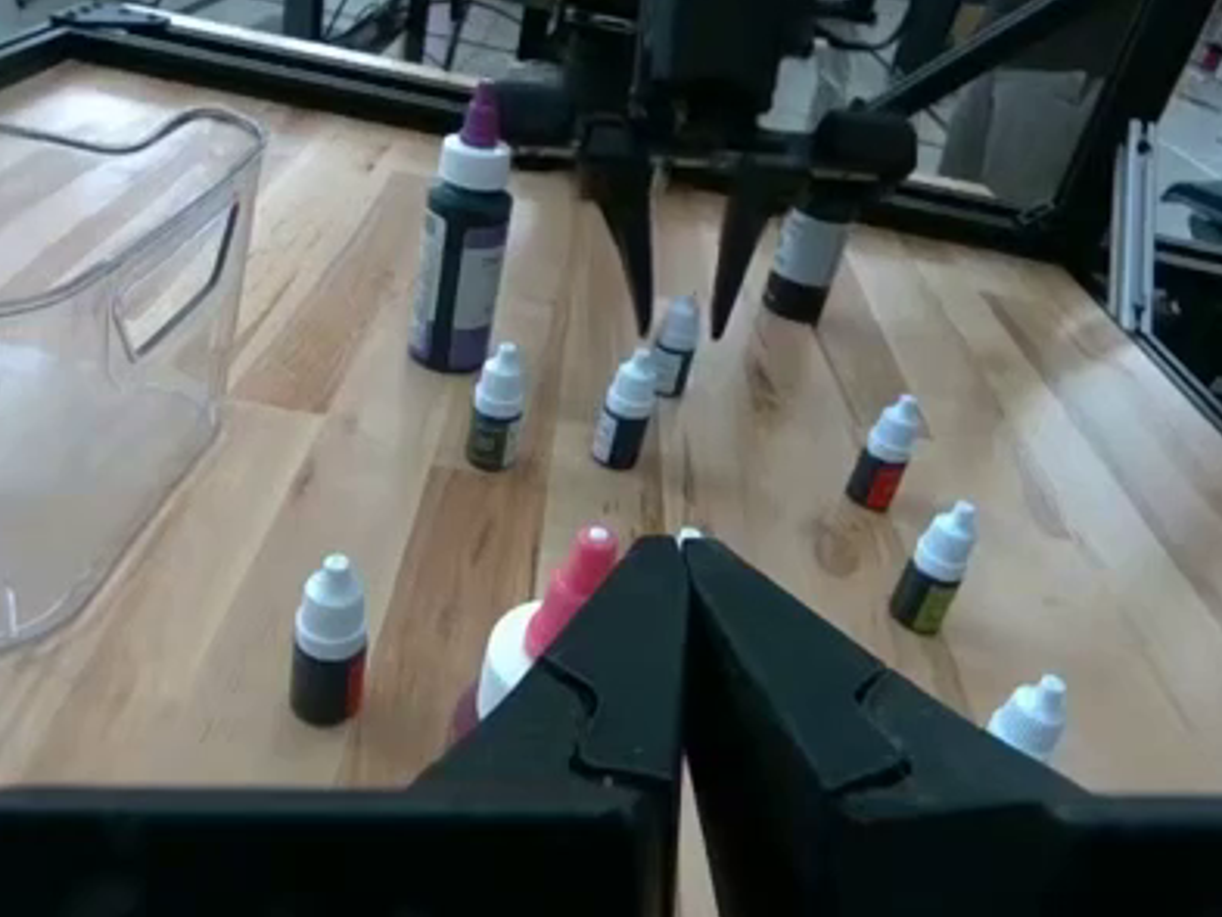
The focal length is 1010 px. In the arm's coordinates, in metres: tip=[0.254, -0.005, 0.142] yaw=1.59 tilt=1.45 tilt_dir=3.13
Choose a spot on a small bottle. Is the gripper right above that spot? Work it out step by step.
Small bottle: at (928, 582)
Where the gripper would land: below the image
Offset right in the image ~ 0.122 m
Offset up in the image ~ 0.185 m
Image right, in the arm's axes = (cos(yaw), sin(yaw)) = (cos(1.59), sin(1.59)) = (-0.019, 1.000)
Image up, in the arm's axes = (-sin(yaw), cos(yaw)) = (-1.000, -0.019)
Move = offset right * image right + offset up * image up = 0.122 * (-0.019, 1.000) + 0.185 * (-1.000, -0.019) = (-0.187, 0.118) m
Goal = tip + move = (0.254, -0.005) + (-0.187, 0.118) = (0.067, 0.113) m
Length of the move = sqrt((-0.187)**2 + 0.118**2) = 0.221 m
Lined up (within 0.02 m)? 0.221 >= 0.02, so no
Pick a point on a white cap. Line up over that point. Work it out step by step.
White cap: at (334, 595)
Where the gripper would land: below the image
Offset right in the image ~ -0.059 m
Offset up in the image ~ 0.111 m
Image right, in the arm's axes = (cos(yaw), sin(yaw)) = (cos(1.59), sin(1.59)) = (-0.019, 1.000)
Image up, in the arm's axes = (-sin(yaw), cos(yaw)) = (-1.000, -0.019)
Move = offset right * image right + offset up * image up = -0.059 * (-0.019, 1.000) + 0.111 * (-1.000, -0.019) = (-0.110, -0.061) m
Goal = tip + move = (0.254, -0.005) + (-0.110, -0.061) = (0.144, -0.066) m
Length of the move = sqrt((-0.110)**2 + (-0.061)**2) = 0.126 m
Lined up to begin with (within 0.02 m)? 0.126 >= 0.02, so no
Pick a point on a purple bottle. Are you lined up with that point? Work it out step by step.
Purple bottle: at (464, 225)
Where the gripper would land: below the image
Offset right in the image ~ -0.055 m
Offset up in the image ~ 0.300 m
Image right, in the arm's axes = (cos(yaw), sin(yaw)) = (cos(1.59), sin(1.59)) = (-0.019, 1.000)
Image up, in the arm's axes = (-sin(yaw), cos(yaw)) = (-1.000, -0.019)
Move = offset right * image right + offset up * image up = -0.055 * (-0.019, 1.000) + 0.300 * (-1.000, -0.019) = (-0.299, -0.061) m
Goal = tip + move = (0.254, -0.005) + (-0.299, -0.061) = (-0.045, -0.066) m
Length of the move = sqrt((-0.299)**2 + (-0.061)**2) = 0.305 m
Lined up (within 0.02 m)? 0.305 >= 0.02, so no
